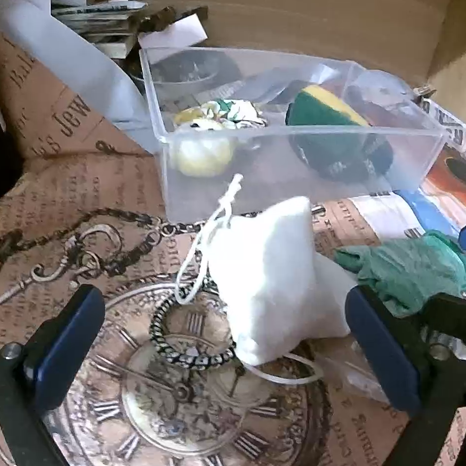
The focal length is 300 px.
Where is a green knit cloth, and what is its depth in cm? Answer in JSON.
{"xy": [406, 270], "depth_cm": 14.6}
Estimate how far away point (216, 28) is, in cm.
35.9
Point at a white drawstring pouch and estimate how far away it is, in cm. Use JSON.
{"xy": [283, 294], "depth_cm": 11.0}
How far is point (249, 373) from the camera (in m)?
0.131
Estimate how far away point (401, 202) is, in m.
0.247
